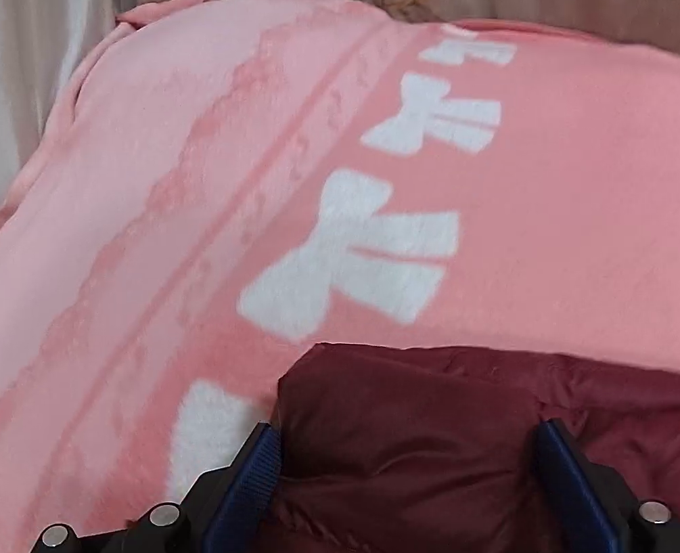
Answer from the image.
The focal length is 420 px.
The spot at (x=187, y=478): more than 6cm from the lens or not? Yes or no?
yes
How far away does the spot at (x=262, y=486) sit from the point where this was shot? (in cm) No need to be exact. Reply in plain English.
The depth at the spot at (x=262, y=486) is 10cm.
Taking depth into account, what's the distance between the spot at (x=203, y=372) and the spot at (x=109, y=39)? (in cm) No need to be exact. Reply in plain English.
Taking depth into account, the spot at (x=203, y=372) and the spot at (x=109, y=39) are 48cm apart.
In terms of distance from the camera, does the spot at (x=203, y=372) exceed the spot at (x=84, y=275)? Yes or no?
no
